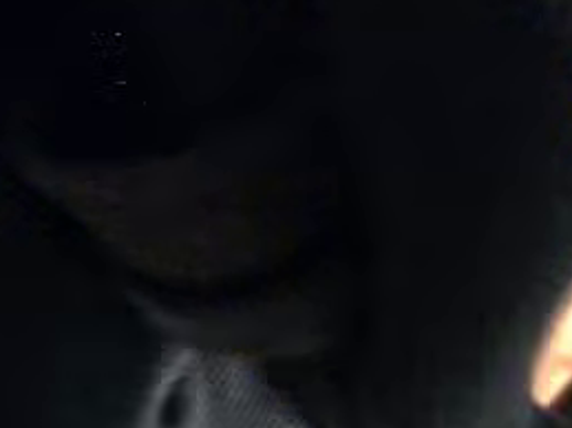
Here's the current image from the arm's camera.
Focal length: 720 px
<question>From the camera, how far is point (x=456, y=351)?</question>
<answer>roughly 6.6 centimetres</answer>
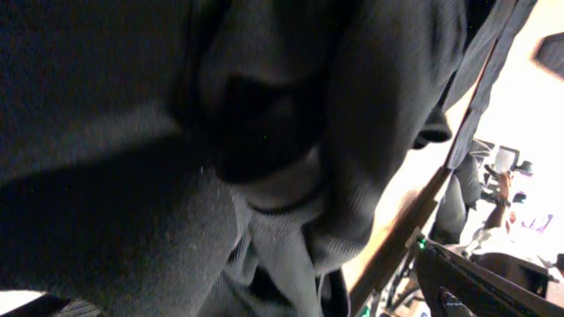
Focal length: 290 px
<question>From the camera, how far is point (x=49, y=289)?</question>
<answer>roughly 6.3 centimetres</answer>
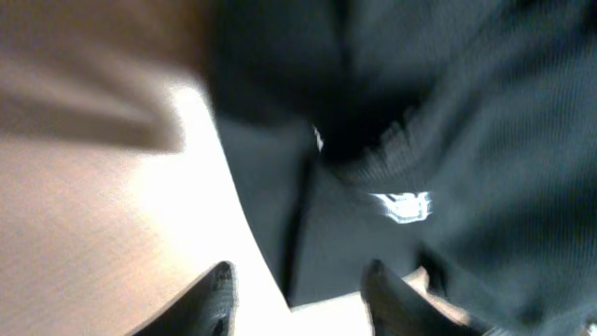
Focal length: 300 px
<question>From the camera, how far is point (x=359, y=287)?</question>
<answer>roughly 20.4 centimetres</answer>
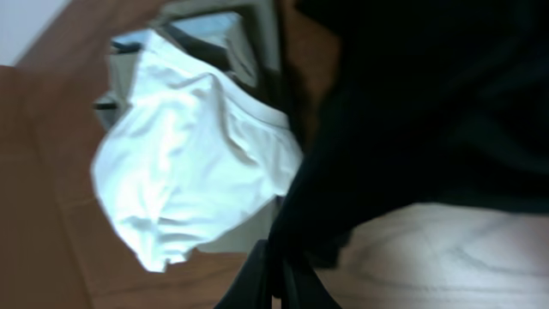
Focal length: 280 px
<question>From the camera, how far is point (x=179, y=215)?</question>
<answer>roughly 31.2 centimetres</answer>
